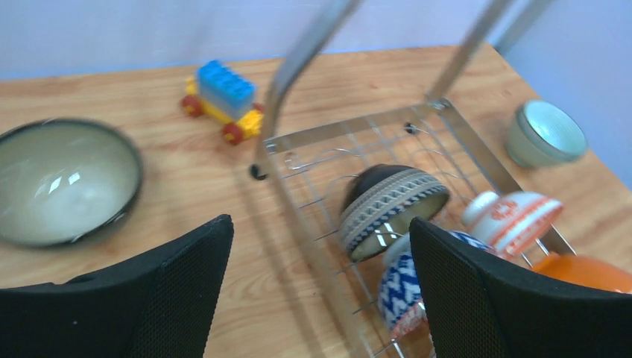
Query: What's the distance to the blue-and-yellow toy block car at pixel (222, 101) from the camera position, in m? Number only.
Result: 0.377
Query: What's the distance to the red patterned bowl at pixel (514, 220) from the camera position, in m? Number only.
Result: 0.293
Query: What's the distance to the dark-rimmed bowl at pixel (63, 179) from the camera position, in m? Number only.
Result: 0.290
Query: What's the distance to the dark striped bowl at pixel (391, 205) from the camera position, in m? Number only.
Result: 0.257
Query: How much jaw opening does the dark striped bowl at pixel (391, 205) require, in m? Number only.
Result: 0.094
